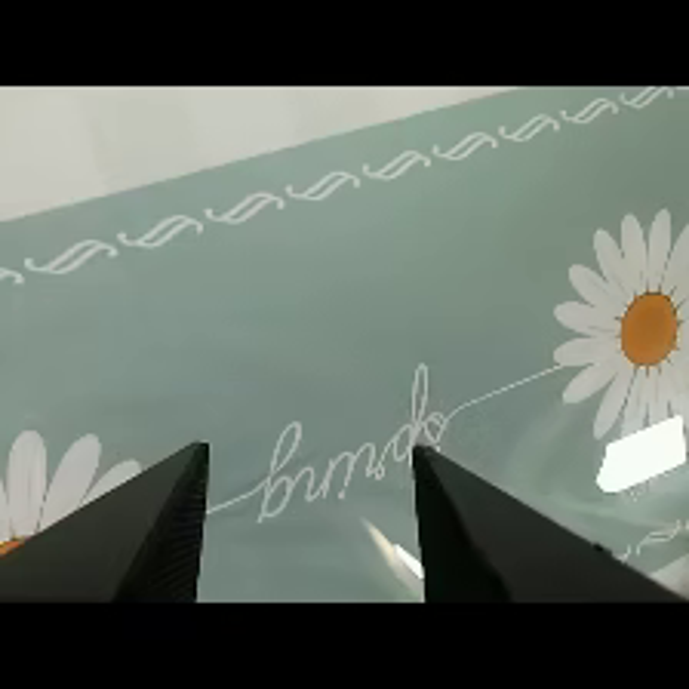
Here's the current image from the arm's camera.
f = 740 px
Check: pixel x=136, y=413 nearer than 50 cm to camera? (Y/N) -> Y.
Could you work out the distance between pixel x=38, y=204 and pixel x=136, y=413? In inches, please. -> 3.4 in.
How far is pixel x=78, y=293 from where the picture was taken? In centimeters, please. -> 28.1 cm.
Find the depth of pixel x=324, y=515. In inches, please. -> 13.0 in.
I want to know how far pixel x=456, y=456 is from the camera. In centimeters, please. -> 35.3 cm.
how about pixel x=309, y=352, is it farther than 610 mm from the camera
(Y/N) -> N.
